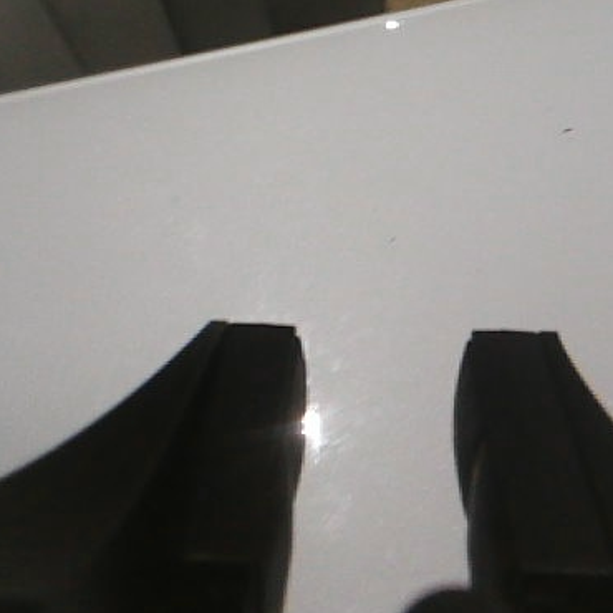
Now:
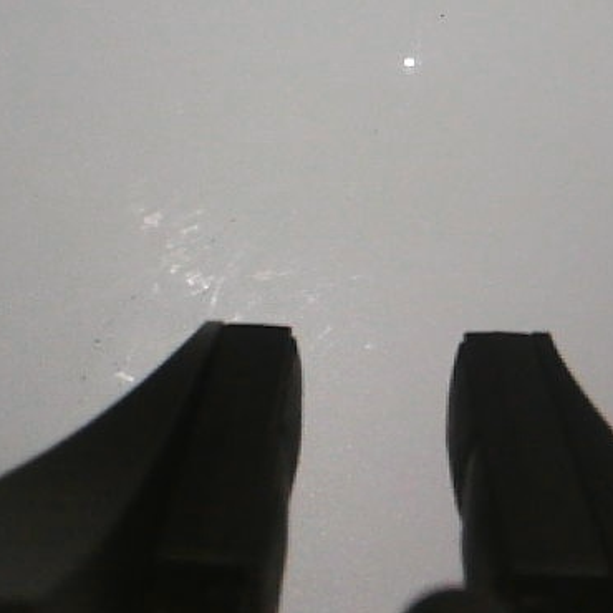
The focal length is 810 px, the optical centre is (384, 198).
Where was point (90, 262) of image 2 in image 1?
out of view
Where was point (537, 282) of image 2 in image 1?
out of view
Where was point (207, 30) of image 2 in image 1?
[156, 322]
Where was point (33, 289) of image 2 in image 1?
out of view
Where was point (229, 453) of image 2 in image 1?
on the gripper
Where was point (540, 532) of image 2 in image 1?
on the gripper
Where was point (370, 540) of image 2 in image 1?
out of view
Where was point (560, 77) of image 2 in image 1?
[539, 307]
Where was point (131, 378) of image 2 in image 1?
out of view
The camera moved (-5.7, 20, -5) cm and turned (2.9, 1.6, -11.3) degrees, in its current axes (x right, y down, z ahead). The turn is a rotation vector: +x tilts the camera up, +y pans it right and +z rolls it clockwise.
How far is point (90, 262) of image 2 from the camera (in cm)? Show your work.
Match in image 1: out of view, so can't triangulate
Depth by eye ≈ 43.6 cm
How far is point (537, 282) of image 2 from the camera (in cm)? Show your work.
Match in image 1: out of view, so can't triangulate
Depth by eye ≈ 44.4 cm
